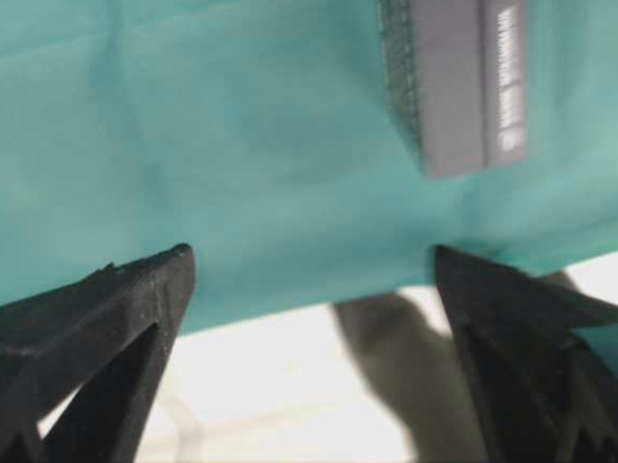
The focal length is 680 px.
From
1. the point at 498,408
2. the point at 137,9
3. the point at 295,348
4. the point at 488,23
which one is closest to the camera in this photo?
the point at 498,408

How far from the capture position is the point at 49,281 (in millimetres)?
462

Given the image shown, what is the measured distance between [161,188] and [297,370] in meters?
0.189

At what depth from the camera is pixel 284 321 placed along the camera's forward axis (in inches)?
19.89

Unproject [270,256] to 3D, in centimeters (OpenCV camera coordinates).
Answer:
(-2.7, 1.8, 47.4)

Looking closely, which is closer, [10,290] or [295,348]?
[10,290]

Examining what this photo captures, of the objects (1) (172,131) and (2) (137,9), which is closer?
(2) (137,9)

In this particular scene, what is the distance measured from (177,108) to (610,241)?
1.077 ft

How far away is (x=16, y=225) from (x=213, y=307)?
0.145m

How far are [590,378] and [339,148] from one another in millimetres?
352

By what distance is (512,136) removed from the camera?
34.8 centimetres

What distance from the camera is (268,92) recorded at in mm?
412

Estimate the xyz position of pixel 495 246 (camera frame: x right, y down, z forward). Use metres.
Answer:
(0.136, 0.011, 0.493)

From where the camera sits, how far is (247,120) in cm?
41.9

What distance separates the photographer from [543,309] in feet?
0.382

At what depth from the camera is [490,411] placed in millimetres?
135

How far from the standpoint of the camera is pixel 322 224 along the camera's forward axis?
46.5 centimetres

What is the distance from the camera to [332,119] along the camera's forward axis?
42.6 cm

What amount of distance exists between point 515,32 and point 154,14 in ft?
0.643

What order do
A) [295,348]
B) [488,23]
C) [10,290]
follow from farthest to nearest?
1. [295,348]
2. [10,290]
3. [488,23]

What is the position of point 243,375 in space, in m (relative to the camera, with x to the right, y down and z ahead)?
(-0.052, 0.113, 0.529)

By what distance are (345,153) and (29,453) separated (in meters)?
0.358
